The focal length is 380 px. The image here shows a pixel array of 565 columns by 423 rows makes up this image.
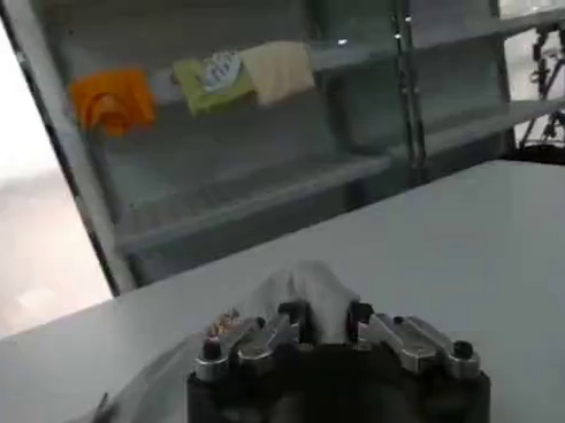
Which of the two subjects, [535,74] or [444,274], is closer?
[444,274]

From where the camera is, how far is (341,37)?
134.2 cm

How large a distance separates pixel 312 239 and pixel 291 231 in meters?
0.974

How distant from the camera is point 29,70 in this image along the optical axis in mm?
822

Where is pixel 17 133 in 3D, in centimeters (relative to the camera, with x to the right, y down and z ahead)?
(-93.6, -27.5, 139.2)

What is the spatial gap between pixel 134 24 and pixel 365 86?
0.806 metres

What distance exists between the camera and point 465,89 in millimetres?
1772

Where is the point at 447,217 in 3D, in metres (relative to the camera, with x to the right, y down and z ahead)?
(0.241, 0.009, 0.542)

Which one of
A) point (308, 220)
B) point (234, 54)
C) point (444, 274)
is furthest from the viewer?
point (308, 220)

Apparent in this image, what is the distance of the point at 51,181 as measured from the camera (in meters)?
1.449

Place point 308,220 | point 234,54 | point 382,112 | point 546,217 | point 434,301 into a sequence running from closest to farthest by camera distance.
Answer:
point 434,301 < point 546,217 < point 234,54 < point 382,112 < point 308,220

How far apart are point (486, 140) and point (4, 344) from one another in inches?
77.34

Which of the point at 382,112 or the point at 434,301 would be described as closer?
the point at 434,301

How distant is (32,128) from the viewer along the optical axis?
1398 millimetres

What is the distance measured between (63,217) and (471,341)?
1.546m

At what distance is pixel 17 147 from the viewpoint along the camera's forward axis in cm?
140.1

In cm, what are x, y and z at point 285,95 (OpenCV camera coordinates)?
(1.2, -33.5, 110.8)

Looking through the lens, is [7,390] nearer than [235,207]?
Yes

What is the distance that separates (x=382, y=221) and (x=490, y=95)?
5.353 ft

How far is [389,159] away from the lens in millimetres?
1281

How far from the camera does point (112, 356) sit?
0.406 m

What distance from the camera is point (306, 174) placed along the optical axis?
4.247ft

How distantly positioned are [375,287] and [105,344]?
0.310 m
